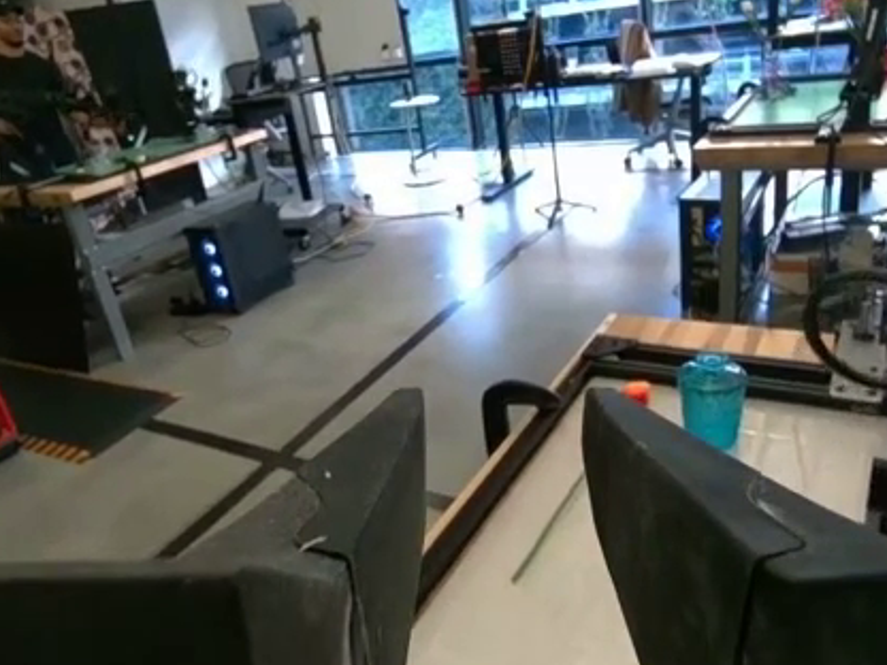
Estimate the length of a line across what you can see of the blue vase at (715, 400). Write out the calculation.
Actual span ≈ 6.1 cm
Edge pixels: (682, 396), (743, 405)
Span in pixels = √((743 - 682)² + (405 - 396)²) = 62 px
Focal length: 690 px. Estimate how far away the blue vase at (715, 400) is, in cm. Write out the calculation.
Distance from the camera = focal length × actual span / span in pixels = 690 × 6.1 / 62 = 67.9 cm
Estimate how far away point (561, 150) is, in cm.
515.6
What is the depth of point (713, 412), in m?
0.713
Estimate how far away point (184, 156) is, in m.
3.347
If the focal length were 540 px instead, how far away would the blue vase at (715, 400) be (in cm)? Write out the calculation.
Distance from the camera = focal length × actual span / span in pixels = 540 × 6.1 / 62 = 53.1 cm
